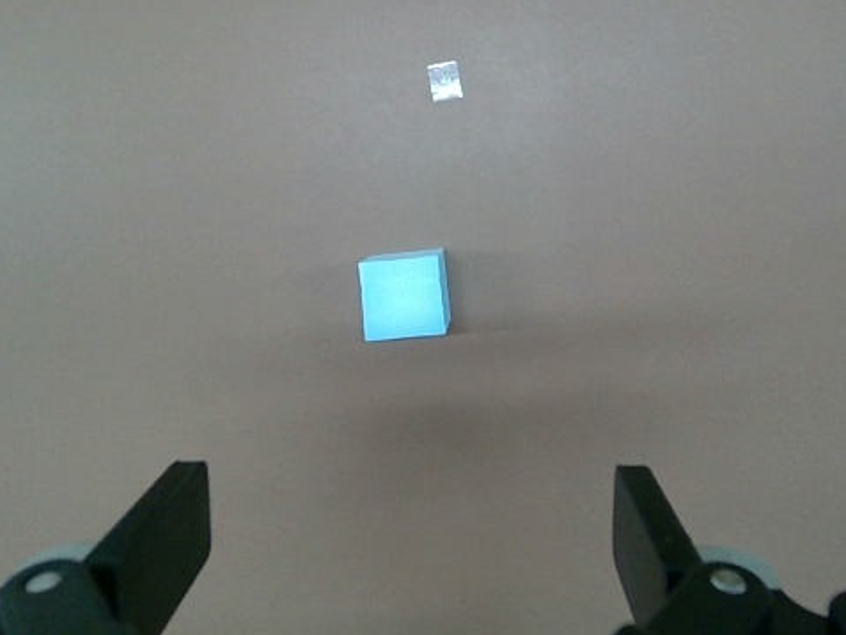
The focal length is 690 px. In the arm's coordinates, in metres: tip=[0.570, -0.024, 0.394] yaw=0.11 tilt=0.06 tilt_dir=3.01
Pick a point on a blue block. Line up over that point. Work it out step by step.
Blue block: pixel (403, 282)
Spot straight below the gripper: (474, 256)
Error right in the picture: about -0.050 m
Error up in the picture: about -0.011 m
Picture right, in the arm's axes = (cos(yaw), sin(yaw)) = (cos(0.11), sin(0.11)) = (0.994, 0.110)
Picture up, in the arm's axes = (-sin(yaw), cos(yaw)) = (-0.110, 0.994)
Move = error right * picture right + error up * picture up = -0.050 * (0.994, 0.110) + (-0.011) * (-0.110, 0.994) = (-0.048, -0.016) m
Goal = tip + move = (0.570, -0.024) + (-0.048, -0.016) = (0.522, -0.040) m
Distance to move = sqrt((-0.048)^2 + (-0.016)^2) = 0.051 m
Already lined up (within 0.02 m)? 0.051 >= 0.02, so no
